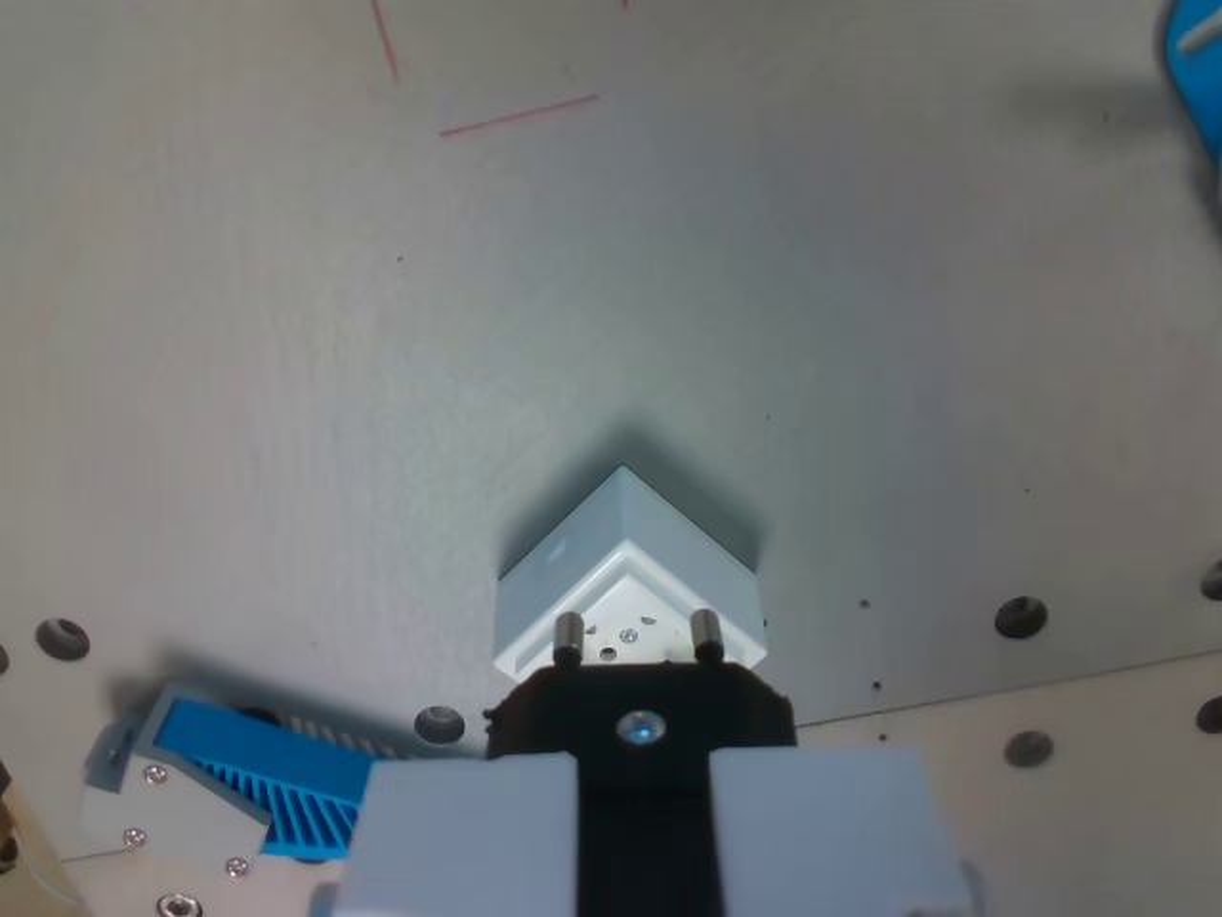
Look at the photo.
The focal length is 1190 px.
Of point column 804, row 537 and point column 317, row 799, point column 317, row 799 is higher.
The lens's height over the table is 33.1 cm.
